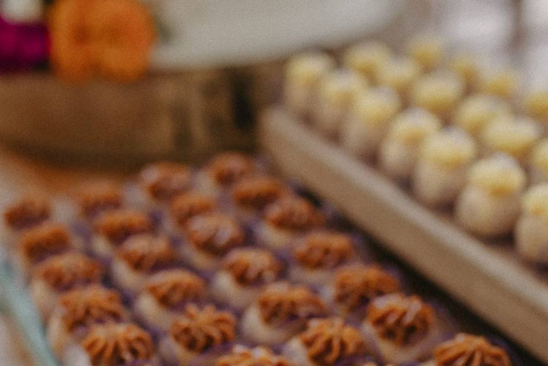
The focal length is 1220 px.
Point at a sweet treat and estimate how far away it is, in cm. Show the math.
Location: (491, 197)
Opposite edges: (477, 234), (507, 155)
Size in the image = sqrt((507 - 477)^2 + (234 - 155)^2) = 85 px
Real size ≈ 3.7 cm
Distance = focal length * real size / size in the image = 1220 * 3.7 / 85 = 53.1 cm
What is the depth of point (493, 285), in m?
0.511
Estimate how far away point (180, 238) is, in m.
0.609
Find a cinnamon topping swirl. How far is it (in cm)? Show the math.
Location: (69, 271)
Opposite edges: (34, 272), (104, 271)
Size in the image = sqrt((104 - 34)^2 + (272 - 271)^2) = 70 px
Real size ≈ 3.2 cm
Distance = focal length * real size / size in the image = 1220 * 3.2 / 70 = 55.8 cm
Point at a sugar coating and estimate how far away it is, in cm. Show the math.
Location: (498, 175)
Opposite edges: (470, 172), (526, 178)
Size in the image = sqrt((526 - 470)^2 + (178 - 172)^2) = 56 px
Real size ≈ 2.5 cm
Distance = focal length * real size / size in the image = 1220 * 2.5 / 56 = 54.5 cm
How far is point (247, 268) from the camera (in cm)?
55.6
